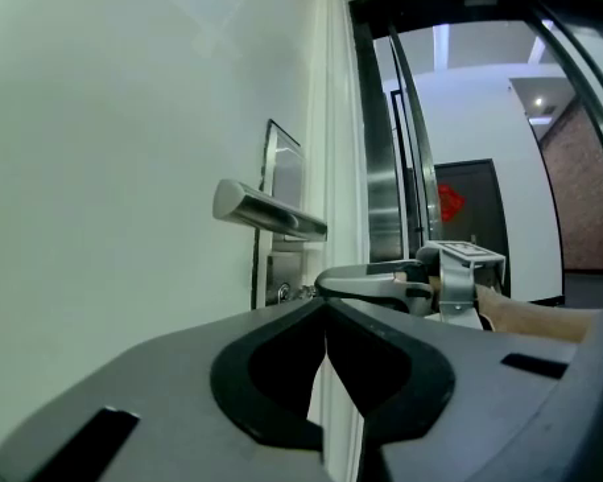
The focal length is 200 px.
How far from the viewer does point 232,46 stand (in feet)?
0.484

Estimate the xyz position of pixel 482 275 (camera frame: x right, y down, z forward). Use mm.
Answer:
(174, 41, 153)

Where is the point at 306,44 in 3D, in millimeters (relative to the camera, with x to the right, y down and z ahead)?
(2, -388, 280)

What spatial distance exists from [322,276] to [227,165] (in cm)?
13.8

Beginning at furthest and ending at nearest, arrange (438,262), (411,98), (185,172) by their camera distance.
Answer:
(411,98) → (438,262) → (185,172)

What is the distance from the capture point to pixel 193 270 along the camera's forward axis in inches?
5.73

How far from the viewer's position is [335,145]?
29.5 centimetres

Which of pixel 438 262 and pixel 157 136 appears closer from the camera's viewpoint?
pixel 157 136

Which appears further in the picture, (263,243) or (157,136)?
(263,243)

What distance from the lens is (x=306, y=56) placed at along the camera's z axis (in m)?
0.279

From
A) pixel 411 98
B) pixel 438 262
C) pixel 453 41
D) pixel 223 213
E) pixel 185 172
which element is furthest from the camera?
pixel 453 41

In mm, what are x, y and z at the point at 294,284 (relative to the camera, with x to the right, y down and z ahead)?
(-8, 52, 237)

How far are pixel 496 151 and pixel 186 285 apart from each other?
15.143 ft

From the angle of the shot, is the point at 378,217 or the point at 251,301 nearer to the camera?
the point at 251,301

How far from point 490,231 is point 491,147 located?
5.251 ft

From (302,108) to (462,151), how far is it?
13.395 ft

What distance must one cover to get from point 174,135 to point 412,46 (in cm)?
502.6

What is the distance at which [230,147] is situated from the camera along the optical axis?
0.167 metres

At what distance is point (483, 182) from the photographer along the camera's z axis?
107.13 inches

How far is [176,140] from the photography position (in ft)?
0.407

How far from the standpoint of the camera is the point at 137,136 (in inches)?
3.94

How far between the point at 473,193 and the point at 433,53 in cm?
297.3

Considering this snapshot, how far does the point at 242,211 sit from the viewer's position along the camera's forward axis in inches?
3.79
